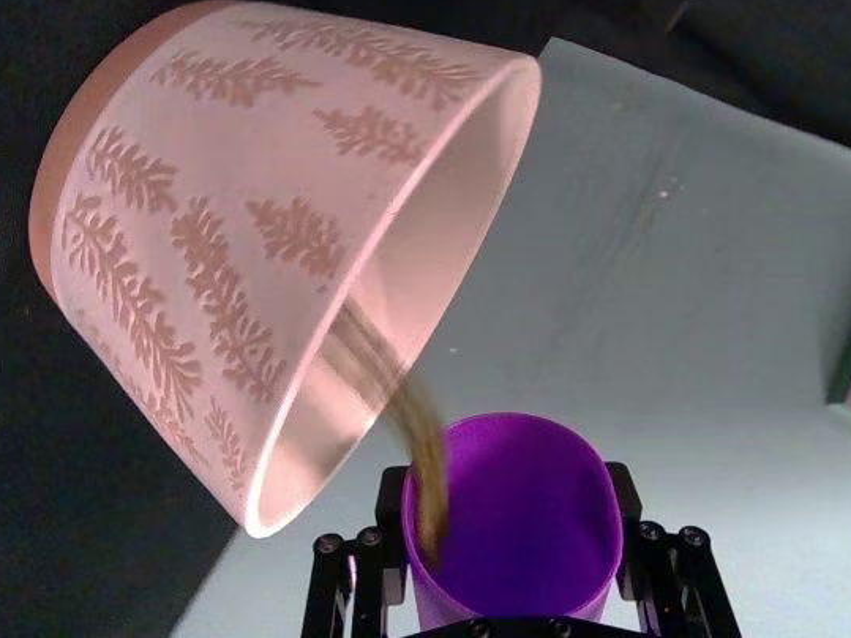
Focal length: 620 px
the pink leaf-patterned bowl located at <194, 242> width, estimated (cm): 9.2
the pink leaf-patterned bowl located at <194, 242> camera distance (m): 0.107
